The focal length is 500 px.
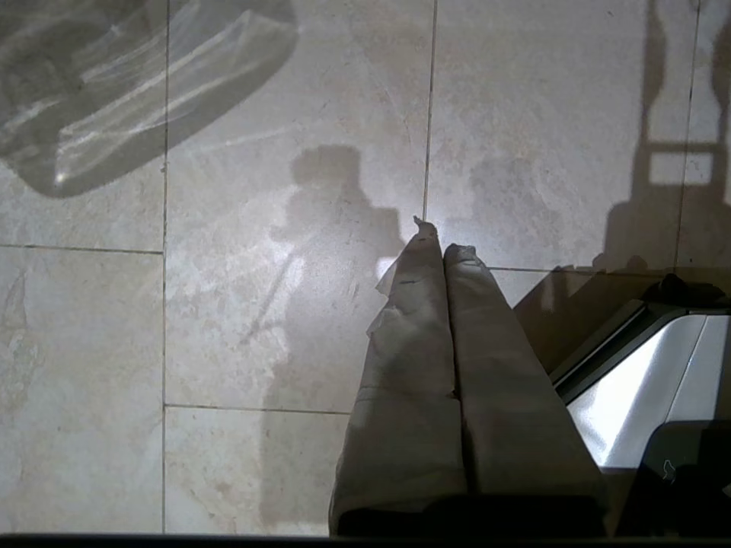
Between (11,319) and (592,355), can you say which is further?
(11,319)

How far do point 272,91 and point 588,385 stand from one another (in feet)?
1.658

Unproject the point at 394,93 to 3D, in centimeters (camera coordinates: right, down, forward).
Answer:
(3.8, -23.0, 63.1)

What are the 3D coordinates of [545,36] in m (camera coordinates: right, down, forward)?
(0.229, -0.302, 0.615)

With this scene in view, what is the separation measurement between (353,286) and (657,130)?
44.2 centimetres

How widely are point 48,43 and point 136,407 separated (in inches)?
18.94

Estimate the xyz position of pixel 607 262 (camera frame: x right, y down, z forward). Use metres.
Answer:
(0.317, -0.015, 0.628)

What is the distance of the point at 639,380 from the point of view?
396 mm

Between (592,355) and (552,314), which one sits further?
(552,314)

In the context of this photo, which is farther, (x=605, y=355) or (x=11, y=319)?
(x=11, y=319)

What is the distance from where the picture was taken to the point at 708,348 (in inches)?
15.29

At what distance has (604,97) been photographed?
61.5cm

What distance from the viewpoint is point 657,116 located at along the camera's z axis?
2.008 ft

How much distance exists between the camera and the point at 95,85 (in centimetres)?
65.1

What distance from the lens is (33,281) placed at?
674mm

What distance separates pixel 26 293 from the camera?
67.6 centimetres

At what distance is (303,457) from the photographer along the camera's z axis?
66.8cm

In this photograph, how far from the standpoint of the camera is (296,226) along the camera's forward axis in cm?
64.9

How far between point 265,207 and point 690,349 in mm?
498

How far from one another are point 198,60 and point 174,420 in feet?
1.547

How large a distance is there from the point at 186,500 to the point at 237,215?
395 millimetres
